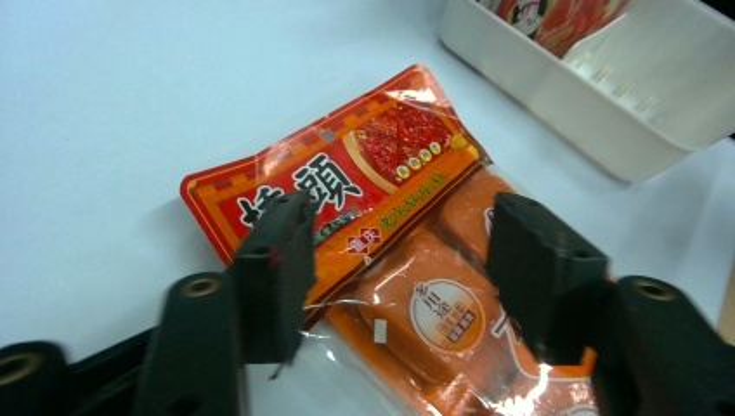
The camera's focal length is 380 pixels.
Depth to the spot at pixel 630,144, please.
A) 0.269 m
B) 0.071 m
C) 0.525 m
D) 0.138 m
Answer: A
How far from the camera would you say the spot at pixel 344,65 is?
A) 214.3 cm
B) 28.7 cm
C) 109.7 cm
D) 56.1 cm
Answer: B
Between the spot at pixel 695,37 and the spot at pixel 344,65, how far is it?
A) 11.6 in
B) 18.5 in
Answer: A
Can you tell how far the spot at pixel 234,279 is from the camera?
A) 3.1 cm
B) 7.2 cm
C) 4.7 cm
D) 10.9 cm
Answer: B
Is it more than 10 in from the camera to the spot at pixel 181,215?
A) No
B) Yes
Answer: A
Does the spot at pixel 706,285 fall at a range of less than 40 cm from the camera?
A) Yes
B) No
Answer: A
